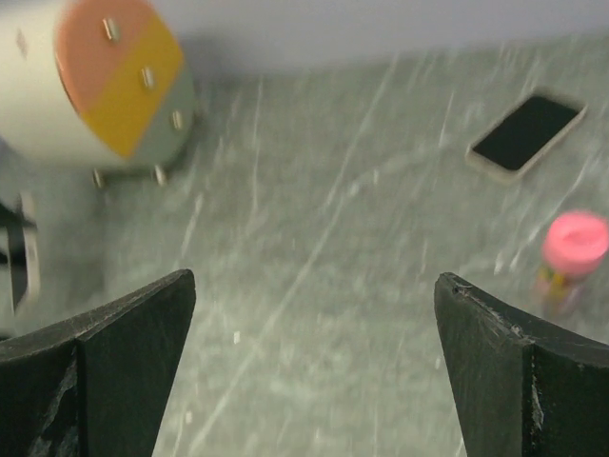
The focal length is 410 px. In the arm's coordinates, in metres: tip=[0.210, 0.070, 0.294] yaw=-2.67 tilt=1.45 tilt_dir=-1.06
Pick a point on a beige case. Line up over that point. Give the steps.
Beige case: pixel (505, 176)
Spot straight below the gripper: (409, 410)
Error right in the image ≈ 0.138 m
Error up in the image ≈ 0.254 m
Image right, in the arm's axes = (cos(yaw), sin(yaw)) = (cos(-2.67), sin(-2.67)) = (-0.891, -0.454)
Image up, in the arm's axes = (-sin(yaw), cos(yaw)) = (0.454, -0.891)
Move = error right * image right + error up * image up = 0.138 * (-0.891, -0.454) + 0.254 * (0.454, -0.891) = (-0.008, -0.289) m
New position = tip + move = (0.210, 0.070) + (-0.008, -0.289) = (0.202, -0.219) m
Distance to move = sqrt((-0.008)^2 + (-0.289)^2) = 0.289 m
Lined up before the move (within 0.02 m)? 0.289 >= 0.02, so no
